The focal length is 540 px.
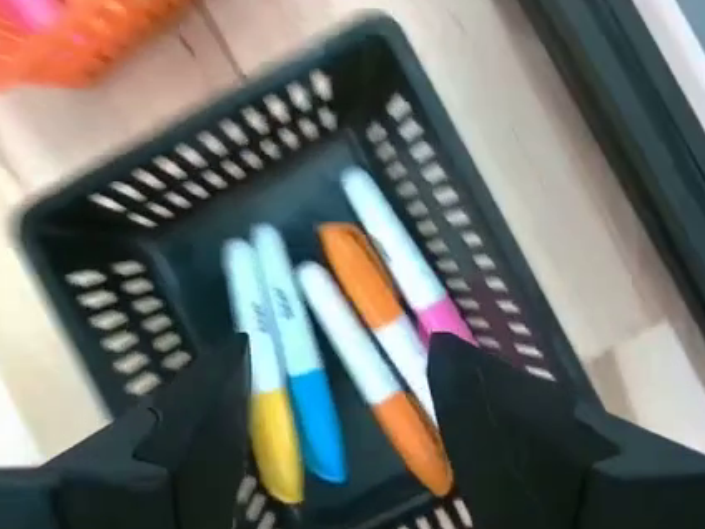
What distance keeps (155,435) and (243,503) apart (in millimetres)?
114

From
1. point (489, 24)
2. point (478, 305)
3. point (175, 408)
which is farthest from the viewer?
point (489, 24)

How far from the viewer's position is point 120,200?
14.7cm

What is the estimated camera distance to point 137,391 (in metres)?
0.144

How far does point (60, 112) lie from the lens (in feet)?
0.594

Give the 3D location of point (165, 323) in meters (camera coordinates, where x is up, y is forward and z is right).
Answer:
(-0.020, 0.174, -0.062)

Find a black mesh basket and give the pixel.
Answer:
[102, 228]

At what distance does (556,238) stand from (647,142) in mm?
40

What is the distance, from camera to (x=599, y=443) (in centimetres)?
6.6

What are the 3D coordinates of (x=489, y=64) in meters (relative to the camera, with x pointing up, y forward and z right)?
(0.069, 0.190, 0.046)

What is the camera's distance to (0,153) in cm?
18.0

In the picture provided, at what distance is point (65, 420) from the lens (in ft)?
0.607

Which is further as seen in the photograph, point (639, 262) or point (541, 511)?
point (639, 262)

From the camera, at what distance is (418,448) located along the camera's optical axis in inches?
7.07

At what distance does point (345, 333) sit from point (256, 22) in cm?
11.2

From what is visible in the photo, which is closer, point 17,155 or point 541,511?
point 541,511

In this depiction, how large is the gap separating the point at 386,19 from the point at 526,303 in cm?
8.0

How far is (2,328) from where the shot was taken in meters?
0.182
